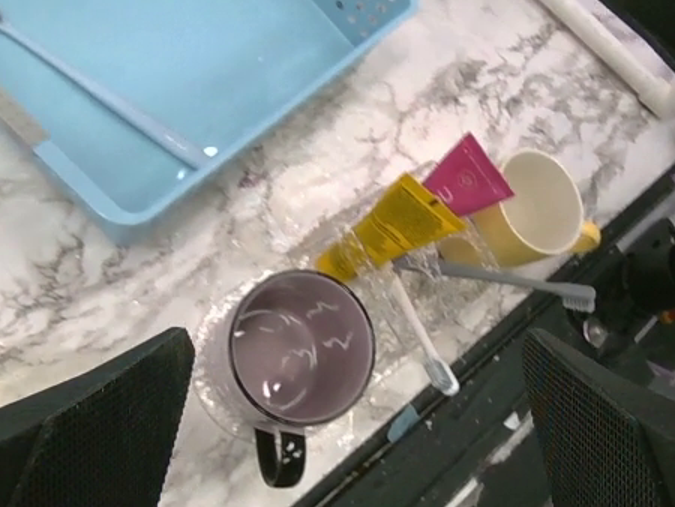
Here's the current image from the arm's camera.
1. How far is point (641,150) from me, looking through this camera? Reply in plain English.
It's roughly 25.6 in from the lens.
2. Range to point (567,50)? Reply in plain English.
It's roughly 25.4 in from the lens.
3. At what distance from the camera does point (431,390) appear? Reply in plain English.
It's about 18.5 in away.
